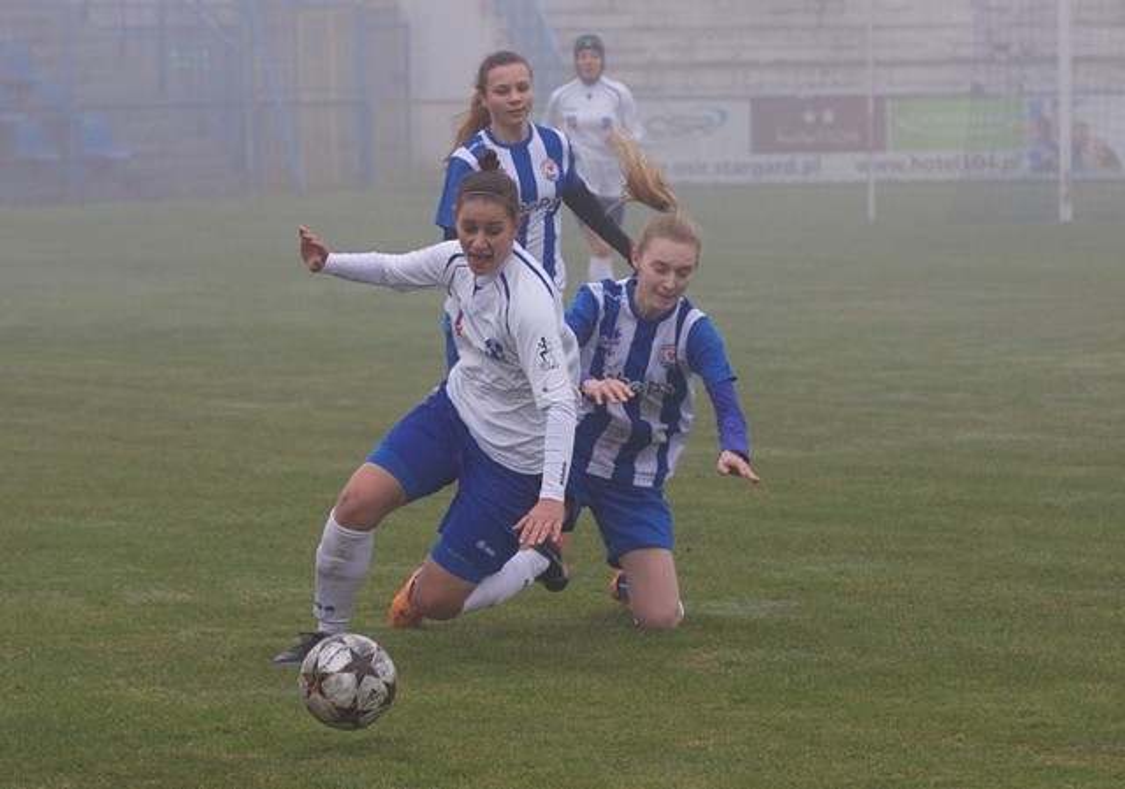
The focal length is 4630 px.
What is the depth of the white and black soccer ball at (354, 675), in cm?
1113.3
